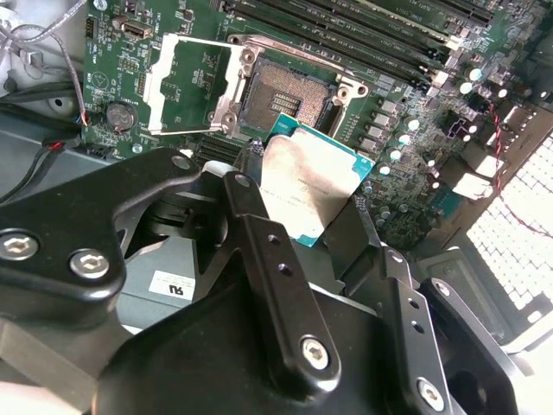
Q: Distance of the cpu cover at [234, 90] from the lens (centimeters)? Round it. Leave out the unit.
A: 24
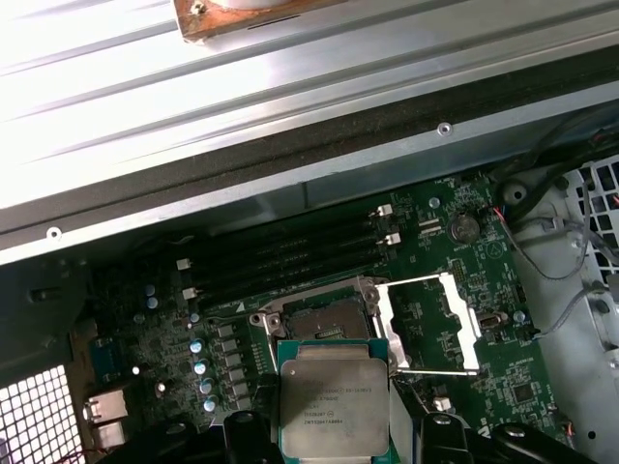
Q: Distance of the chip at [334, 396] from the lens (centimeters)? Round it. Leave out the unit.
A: 15
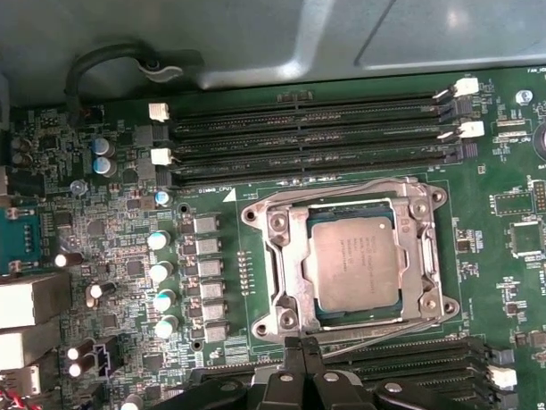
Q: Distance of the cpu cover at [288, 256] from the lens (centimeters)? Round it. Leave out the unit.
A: 17
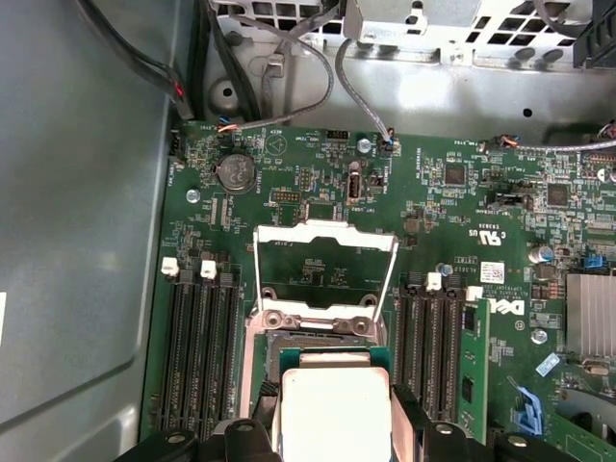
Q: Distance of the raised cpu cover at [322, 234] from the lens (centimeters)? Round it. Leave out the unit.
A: 16
